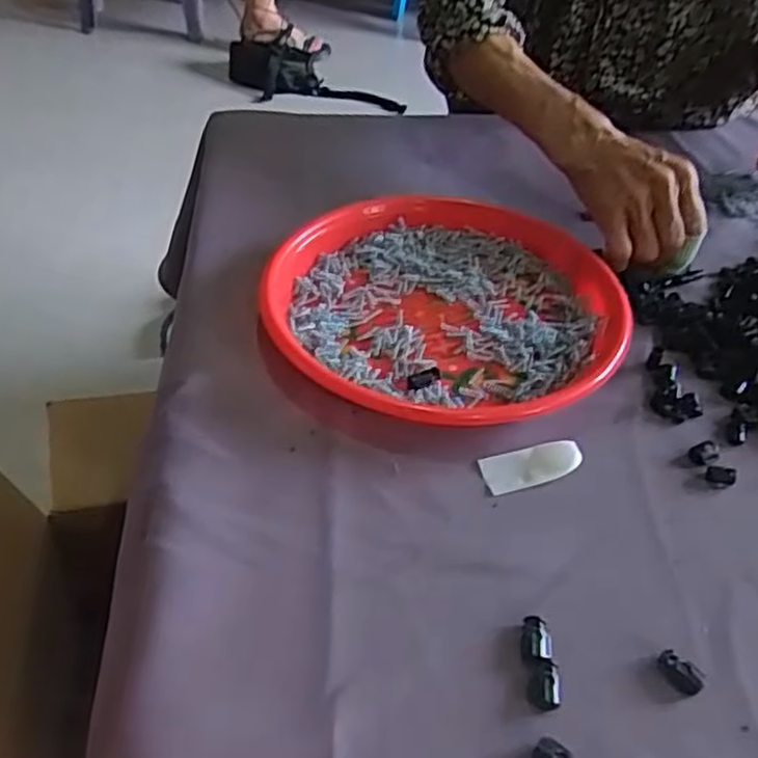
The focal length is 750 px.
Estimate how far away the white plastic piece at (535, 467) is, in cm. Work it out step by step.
Edge pixels: (482, 479), (581, 453)
Actual size ≈ 5.8 cm
Size in pixels = sqrt((581 - 482)^2 + (479 - 453)^2) = 102 px
Distance = focal length * actual size / size in pixels = 750 * 5.8 / 102 = 42.6 cm
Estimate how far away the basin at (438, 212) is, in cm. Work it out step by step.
Edge pixels: (261, 275), (627, 349)
Actual size ≈ 25.4 cm
Size in pixels = sqrt((627 - 261)^2 + (349 - 275)^2) = 373 px
Distance = focal length * actual size / size in pixels = 750 * 25.4 / 373 = 51.1 cm
